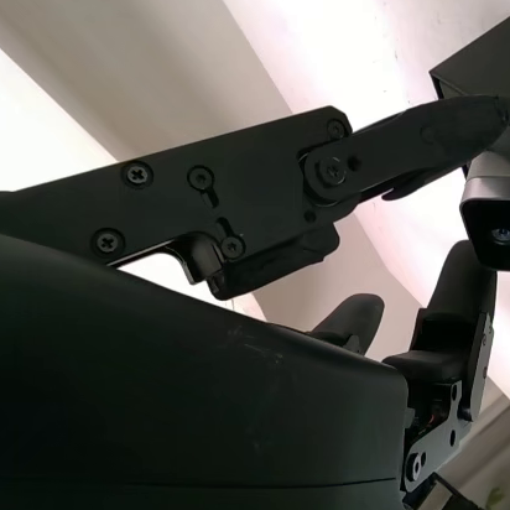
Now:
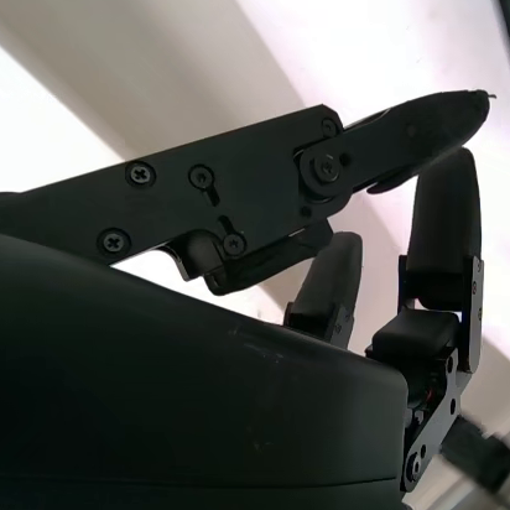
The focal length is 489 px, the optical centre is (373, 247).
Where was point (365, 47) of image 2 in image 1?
[340, 61]
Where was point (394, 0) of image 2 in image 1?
[365, 30]
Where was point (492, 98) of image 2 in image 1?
hidden
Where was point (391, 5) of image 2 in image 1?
[363, 33]
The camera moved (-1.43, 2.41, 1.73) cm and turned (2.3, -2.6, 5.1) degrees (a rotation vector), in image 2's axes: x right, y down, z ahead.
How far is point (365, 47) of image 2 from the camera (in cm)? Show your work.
Match in image 1: (340, 61)
Lens distortion: small
Without the rotation = (340, 61) rotated by (-2.3, 2.6, -5.1) degrees = (347, 86)
Parallax in y = 86 - 47 = 39 px
Pixels from centre = 86 - 247 = -161 px
Depth = (focal length × move down - pixels from centre × move ahead) / parallax = (489 × 2.41 - (-161) × 1.73) / 39 = (1178.49 - (-278.53)) / 39 = 1457.02 / 39 = 37.4 cm
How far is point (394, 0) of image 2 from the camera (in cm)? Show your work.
Match in image 1: (365, 30)
Lens distortion: small
Without the rotation = (365, 30) rotated by (-2.3, 2.6, -5.1) degrees = (369, 54)
Parallax in y = 54 - 0 = 54 px
Pixels from centre = 54 - 247 = -193 px
Depth = (focal length × move down - pixels from centre × move ahead) / parallax = (489 × 2.41 - (-193) × 1.73) / 54 = (1178.49 - (-333.89)) / 54 = 1512.38 / 54 = 28.0 cm
